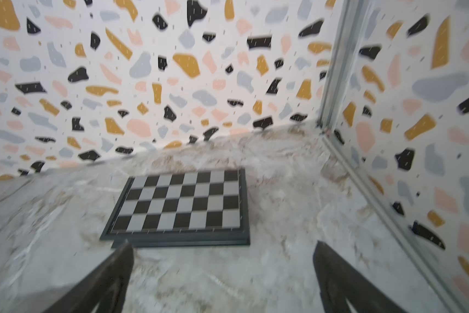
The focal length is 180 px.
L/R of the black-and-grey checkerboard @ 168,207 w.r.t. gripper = left
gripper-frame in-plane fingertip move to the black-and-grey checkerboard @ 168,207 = 10.1 cm left; 14.6 cm down
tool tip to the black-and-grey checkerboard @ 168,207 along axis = 18.5 cm
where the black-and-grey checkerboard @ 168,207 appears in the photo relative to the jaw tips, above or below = above
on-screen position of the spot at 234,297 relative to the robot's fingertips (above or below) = below
